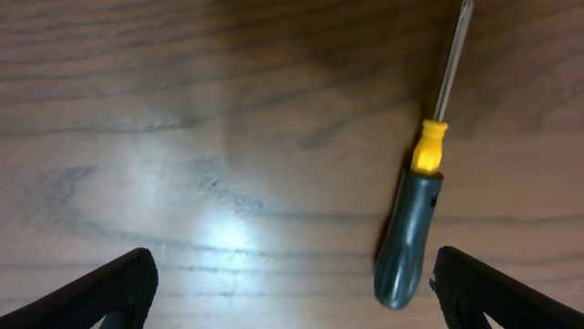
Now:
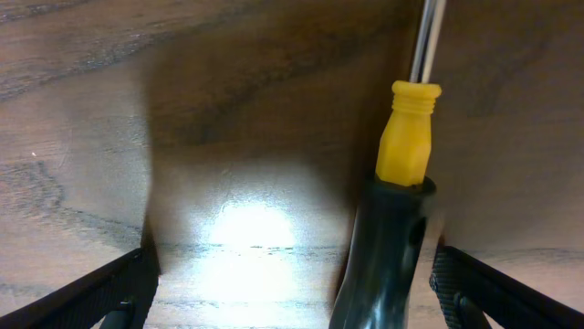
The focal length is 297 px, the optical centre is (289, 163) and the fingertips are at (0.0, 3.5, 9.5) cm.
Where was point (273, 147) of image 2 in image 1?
[354, 152]
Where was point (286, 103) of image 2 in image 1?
[363, 128]
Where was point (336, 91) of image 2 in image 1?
[391, 122]
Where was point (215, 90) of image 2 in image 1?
[325, 119]
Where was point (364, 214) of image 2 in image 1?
[403, 187]
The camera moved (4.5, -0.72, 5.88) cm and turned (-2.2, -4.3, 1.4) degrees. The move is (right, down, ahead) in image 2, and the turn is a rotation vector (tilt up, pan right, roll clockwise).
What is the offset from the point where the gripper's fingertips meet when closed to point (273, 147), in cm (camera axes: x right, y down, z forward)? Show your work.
Same point in image 1: (354, 152)
Lens distortion: small
Corrected for the turn = (354, 152) rotated by (2.2, 4.3, -1.4) degrees = (378, 138)
Shift in x = 378 - 273 = 105 px
Pixels from centre = 378 - 289 = 89 px
Depth = (focal length · move right - pixels from centre · move ahead) / shift = (297 · 4.5 - 89 · 5.88) / 105 = (1336.5 - 523.32) / 105 = 813.18 / 105 = 7.7 cm
Right of the camera = (x - centre x) · depth / focal length = (273 - 289) · 7.7 / 297 = -0.4 cm
Down from the camera = (y - centre y) · depth / focal length = (147 - 163) · 7.7 / 297 = -0.4 cm
From the fingertips = (right, down, depth) - fingertips = (-0.4, -0.4, 7.7) - (0.0, 3.5, 9.5) = (-0.4, -3.9, -1.8) cm
Is that point where the fingertips would close? no
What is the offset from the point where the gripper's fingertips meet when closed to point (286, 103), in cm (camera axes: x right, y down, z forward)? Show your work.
Same point in image 1: (363, 128)
Lens distortion: small
Corrected for the turn = (363, 128) rotated by (2.2, 4.3, -1.4) degrees = (387, 113)
Shift in x = 387 - 286 = 101 px
Pixels from centre = 387 - 289 = 98 px
Depth = (focal length · move right - pixels from centre · move ahead) / shift = (297 · 4.5 - 98 · 5.88) / 101 = (1336.5 - 576.24) / 101 = 760.26 / 101 = 7.5 cm
Right of the camera = (x - centre x) · depth / focal length = (286 - 289) · 7.5 / 297 = -0.1 cm
Down from the camera = (y - centre y) · depth / focal length = (103 - 163) · 7.5 / 297 = -1.5 cm
From the fingertips = (right, down, depth) - fingertips = (-0.1, -1.5, 7.5) - (0.0, 3.5, 9.5) = (-0.1, -5.0, -2.0) cm
Is that point where the fingertips would close? no
